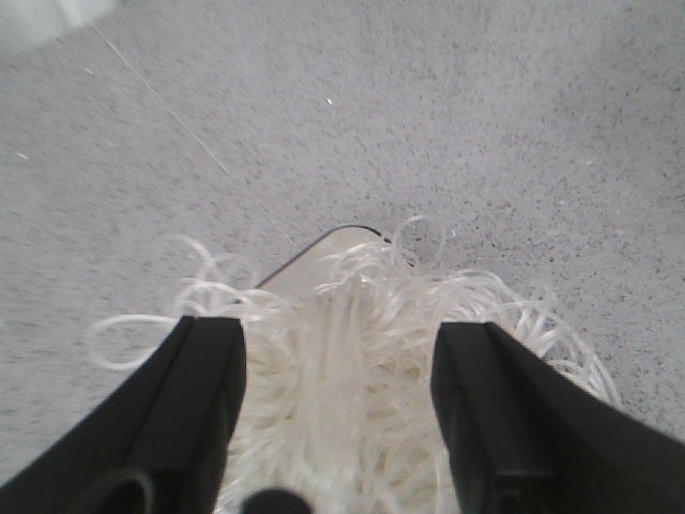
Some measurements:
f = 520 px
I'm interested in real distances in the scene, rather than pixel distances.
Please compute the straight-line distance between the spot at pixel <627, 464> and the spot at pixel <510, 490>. Measured point to point, the spot at pixel <627, 464> and the spot at pixel <510, 490> are 1.7 cm apart.
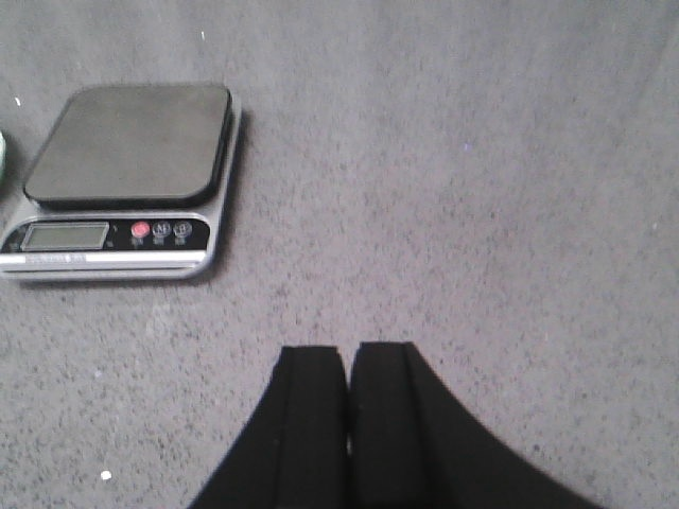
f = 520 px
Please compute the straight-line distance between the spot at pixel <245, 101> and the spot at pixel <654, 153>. Measured point to point, the spot at pixel <245, 101> and the spot at pixel <654, 153> are 36.0 cm apart.
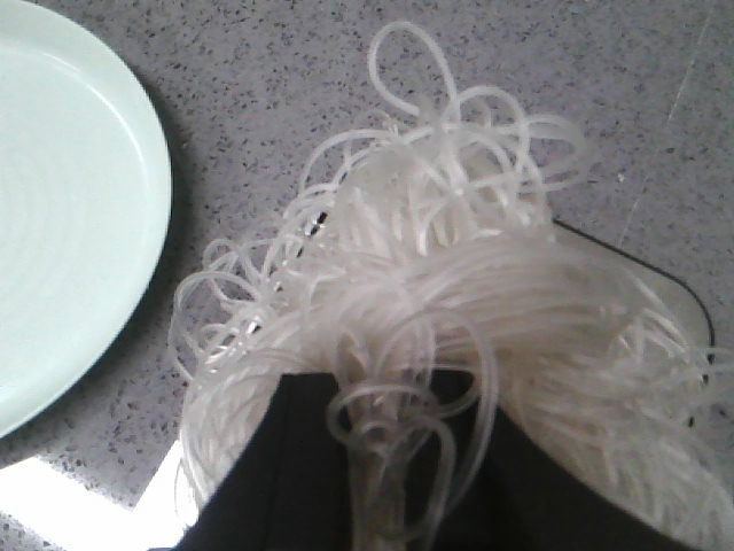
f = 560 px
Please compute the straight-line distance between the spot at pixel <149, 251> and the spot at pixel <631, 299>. Measured point to point, the spot at pixel <149, 251> and the spot at pixel <631, 299> are 15.7 cm apart.
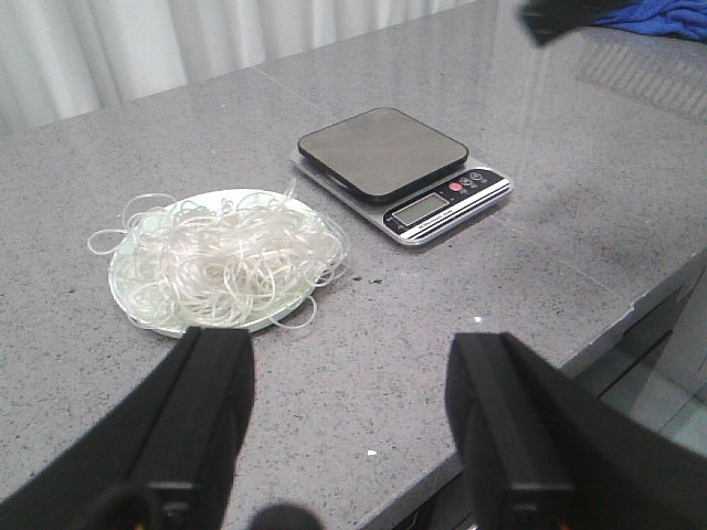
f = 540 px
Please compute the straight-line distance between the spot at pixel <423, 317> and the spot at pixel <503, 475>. Measured point to point, the spot at pixel <423, 317> and the spot at pixel <503, 475> are 35.0 cm apart.
